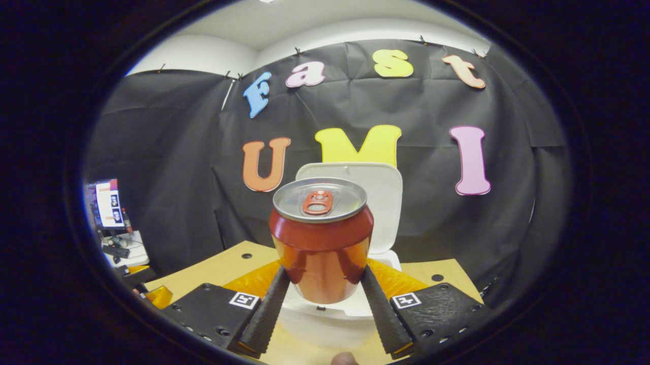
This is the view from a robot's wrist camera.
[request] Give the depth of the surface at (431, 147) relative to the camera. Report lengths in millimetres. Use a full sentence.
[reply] The camera sees the surface at (431, 147) at a depth of 504 mm.
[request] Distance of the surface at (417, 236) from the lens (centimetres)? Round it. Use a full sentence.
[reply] The camera sees the surface at (417, 236) at a depth of 55 cm.
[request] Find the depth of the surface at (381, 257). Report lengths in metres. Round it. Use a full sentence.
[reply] The surface at (381, 257) has a depth from the camera of 0.27 m.
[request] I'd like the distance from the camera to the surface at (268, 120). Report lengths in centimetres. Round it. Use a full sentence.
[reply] The surface at (268, 120) lies at roughly 78 cm from the camera.
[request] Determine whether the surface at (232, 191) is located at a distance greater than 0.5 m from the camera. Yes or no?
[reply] Yes
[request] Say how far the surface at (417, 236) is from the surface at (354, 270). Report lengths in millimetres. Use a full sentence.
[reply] Measured in 3D, the distance from the surface at (417, 236) to the surface at (354, 270) is 584 mm.
